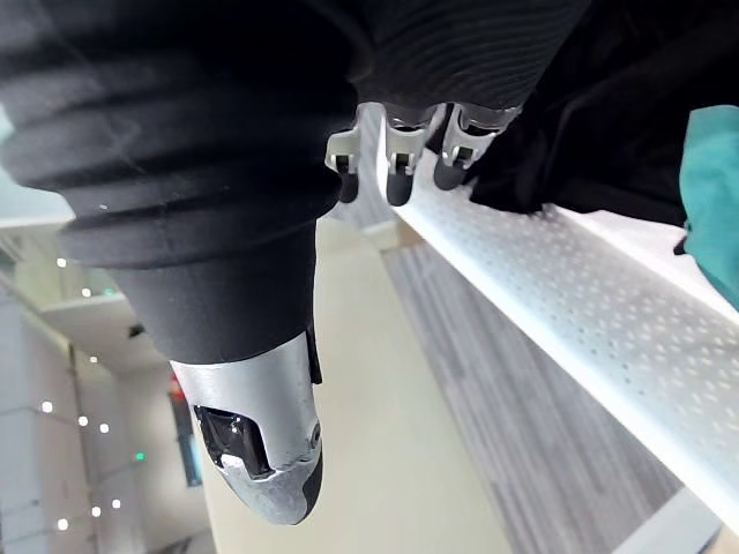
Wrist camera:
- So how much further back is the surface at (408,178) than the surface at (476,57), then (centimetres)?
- 10.3 centimetres
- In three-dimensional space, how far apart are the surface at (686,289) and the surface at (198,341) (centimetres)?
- 28.8 centimetres
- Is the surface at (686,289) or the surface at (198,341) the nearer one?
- The surface at (198,341)
